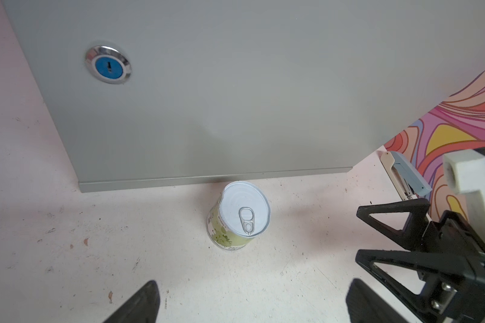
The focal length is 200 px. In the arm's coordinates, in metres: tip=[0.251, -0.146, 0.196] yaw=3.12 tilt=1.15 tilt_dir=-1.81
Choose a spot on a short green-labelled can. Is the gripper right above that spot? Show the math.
Short green-labelled can: pixel (238, 219)
Spot straight below the gripper: (179, 319)
Gap right in the picture ≈ 0.042 m
Gap up in the picture ≈ 0.097 m
Picture right, in the arm's axes = (cos(yaw), sin(yaw)) = (cos(3.12), sin(3.12)) = (-1.000, 0.022)
Picture up, in the arm's axes = (-sin(yaw), cos(yaw)) = (-0.022, -1.000)
Move = gap right × picture right + gap up × picture up = 0.042 × (-1.000, 0.022) + 0.097 × (-0.022, -1.000) = (-0.044, -0.096) m
Target = tip + move = (0.251, -0.146) + (-0.044, -0.096) = (0.207, -0.242) m
Distance to move = √((-0.044)² + (-0.096)²) = 0.106 m
Lined up (within 0.02 m)? 0.106 ≥ 0.02, so no
